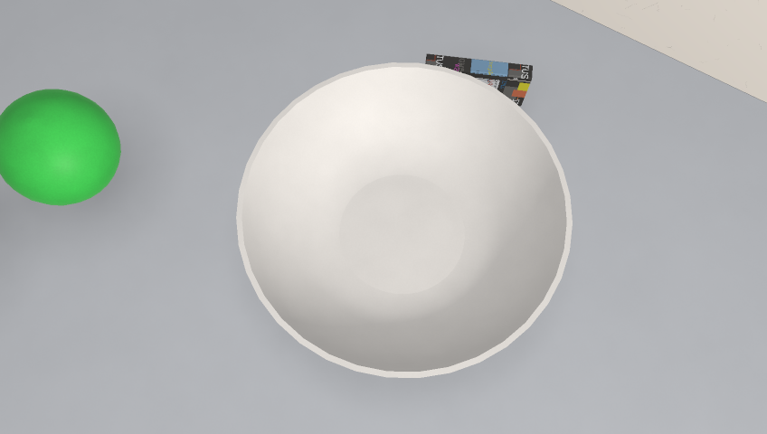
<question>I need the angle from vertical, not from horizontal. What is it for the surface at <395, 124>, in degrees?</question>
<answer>50 deg</answer>
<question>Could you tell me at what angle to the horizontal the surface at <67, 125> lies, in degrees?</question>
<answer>35 deg</answer>
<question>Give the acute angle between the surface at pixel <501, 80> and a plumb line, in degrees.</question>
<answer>0 deg</answer>
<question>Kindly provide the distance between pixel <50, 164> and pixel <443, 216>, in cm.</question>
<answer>22.0 cm</answer>
